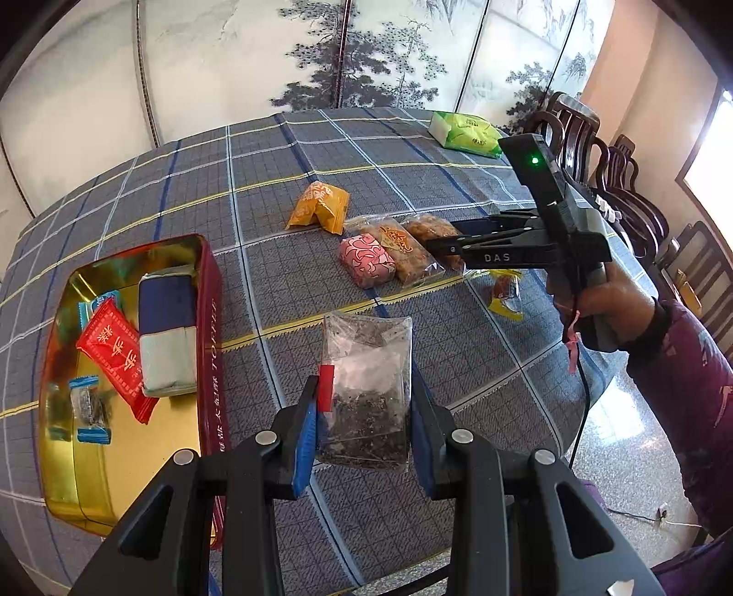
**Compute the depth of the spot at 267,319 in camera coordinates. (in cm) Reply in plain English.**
The z-distance from the camera to the spot at 267,319 is 22.8 centimetres.

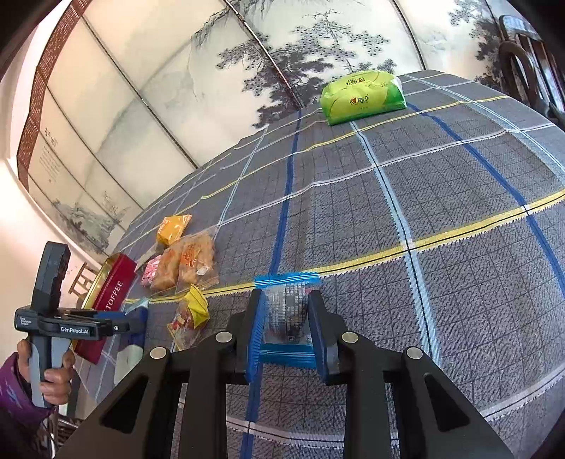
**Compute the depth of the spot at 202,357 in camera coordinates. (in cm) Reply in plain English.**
The z-distance from the camera to the spot at 202,357 is 6.5 centimetres.

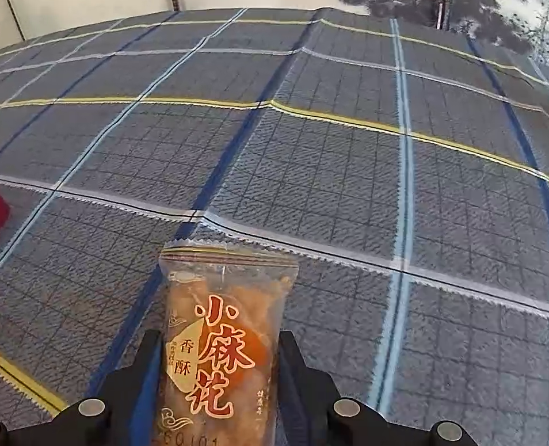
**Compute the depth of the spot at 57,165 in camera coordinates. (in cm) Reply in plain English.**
The z-distance from the camera to the spot at 57,165 is 21.6 centimetres.

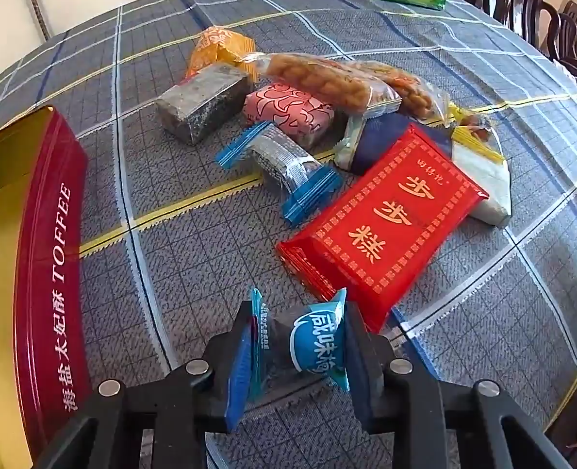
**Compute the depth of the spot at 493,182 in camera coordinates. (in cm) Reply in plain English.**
The z-distance from the camera to the spot at 493,182 is 15.4 centimetres.

